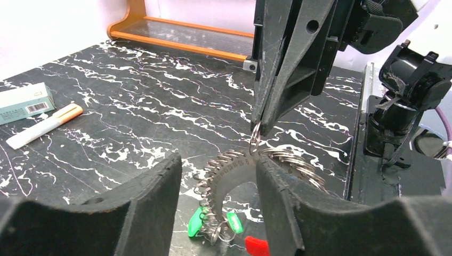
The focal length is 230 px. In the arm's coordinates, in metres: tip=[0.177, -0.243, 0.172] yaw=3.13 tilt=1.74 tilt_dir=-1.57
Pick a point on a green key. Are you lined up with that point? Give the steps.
Green key: at (195, 223)
Going straight down, the gripper lands at: (215, 190)
Offset right in the image ≈ -0.019 m
Offset up in the image ≈ 0.030 m, after correcting for the viewing angle (in raw pixels, the point is below the landing spot)
Image right, in the arm's axes = (cos(yaw), sin(yaw)) = (cos(3.13), sin(3.13)) = (-1.000, 0.012)
Image up, in the arm's axes = (-sin(yaw), cos(yaw)) = (-0.012, -1.000)
Move = offset right * image right + offset up * image up = -0.019 * (-1.000, 0.012) + 0.030 * (-0.012, -1.000) = (0.019, -0.030) m
Goal = tip + move = (0.177, -0.243) + (0.019, -0.030) = (0.196, -0.273) m
Length of the move = sqrt(0.019^2 + (-0.030)^2) = 0.036 m
Lined up (within 0.02 m)? 0.036 >= 0.02, so no
